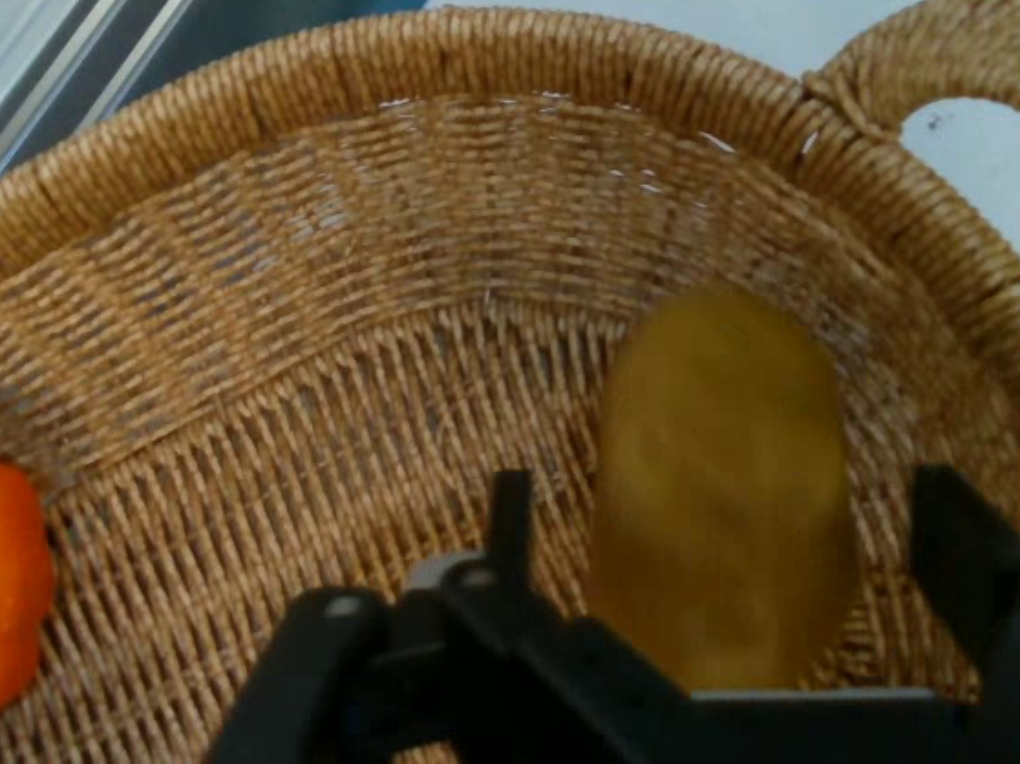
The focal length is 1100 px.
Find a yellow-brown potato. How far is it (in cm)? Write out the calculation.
Pixel: (721, 479)
Edges: (595, 487), (849, 487)
Apparent span = 849 − 595 = 254 px
Actual span ≈ 5.8 cm
Distance from the camera = focal length × actual span ÷ apparent span = 1100 × 5.8 ÷ 254 = 25.1 cm
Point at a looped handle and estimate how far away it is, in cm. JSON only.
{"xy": [964, 61], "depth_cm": 19.5}
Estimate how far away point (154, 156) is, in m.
0.255
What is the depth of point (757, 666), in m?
0.237
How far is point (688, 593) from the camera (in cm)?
24.2
